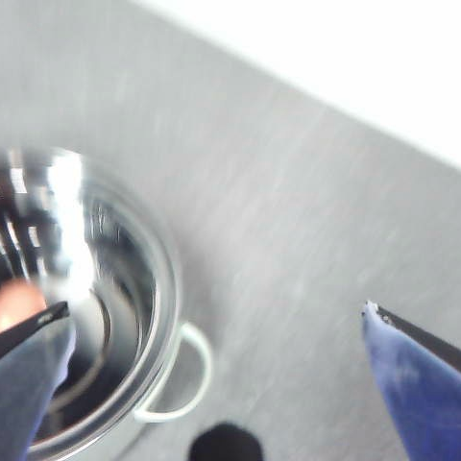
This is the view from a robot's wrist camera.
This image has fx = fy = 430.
The brown egg is positioned to the gripper's left.
Along the tool axis, the brown egg sits beyond the tool tip by 187 millimetres.
The lateral move that lines the hand up with the small dark blob is 6 millimetres to the right.
The gripper's remaining advance to be level with the small dark blob is 189 millimetres.
